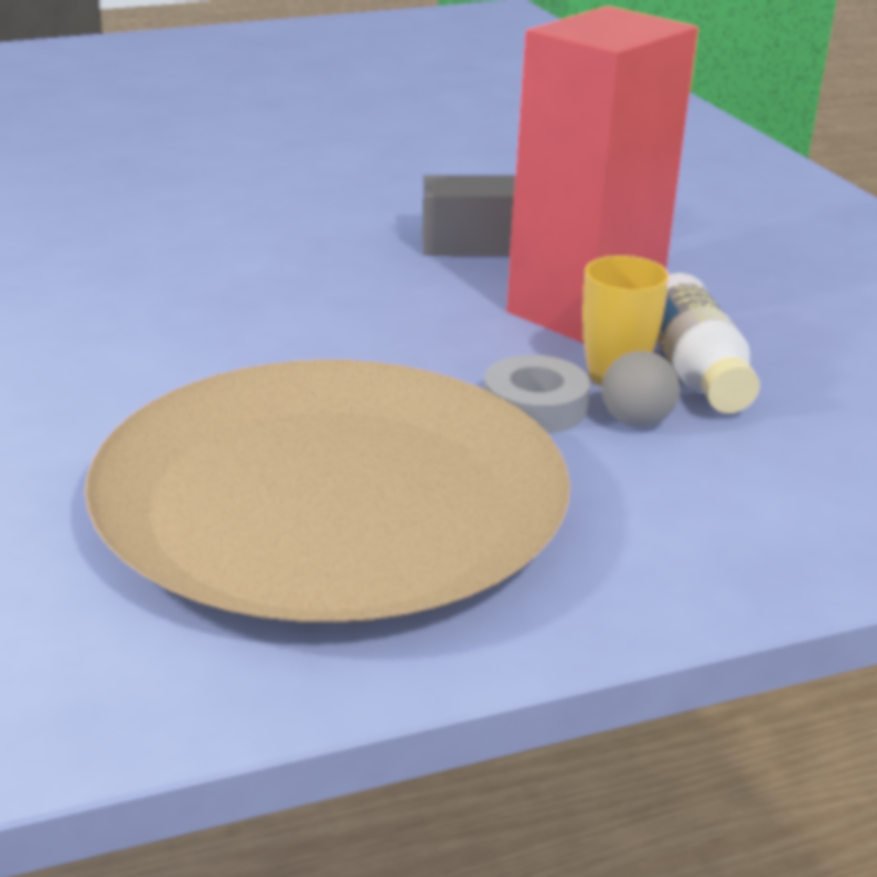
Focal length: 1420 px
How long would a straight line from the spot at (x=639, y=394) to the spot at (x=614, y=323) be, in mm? 56 millimeters.
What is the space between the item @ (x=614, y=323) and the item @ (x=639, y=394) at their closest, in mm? 12 millimeters.
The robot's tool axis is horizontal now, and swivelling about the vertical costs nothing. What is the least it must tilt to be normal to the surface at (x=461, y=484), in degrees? 90°.
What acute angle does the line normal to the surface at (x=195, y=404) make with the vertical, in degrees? 33°.
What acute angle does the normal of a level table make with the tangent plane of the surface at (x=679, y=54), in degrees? 0°.
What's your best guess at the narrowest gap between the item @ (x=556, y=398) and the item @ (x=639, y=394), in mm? 8 millimeters.
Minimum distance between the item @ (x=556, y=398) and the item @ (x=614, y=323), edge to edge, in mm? 14 millimeters.
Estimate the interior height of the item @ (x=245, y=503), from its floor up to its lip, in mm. 19 millimeters.
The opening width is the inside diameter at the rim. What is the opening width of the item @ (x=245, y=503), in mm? 249 millimeters.
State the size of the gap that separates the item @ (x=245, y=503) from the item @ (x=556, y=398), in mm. 5 millimeters.
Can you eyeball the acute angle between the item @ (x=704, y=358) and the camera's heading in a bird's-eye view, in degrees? 11°.
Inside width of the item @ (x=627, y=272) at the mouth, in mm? 46 millimeters.
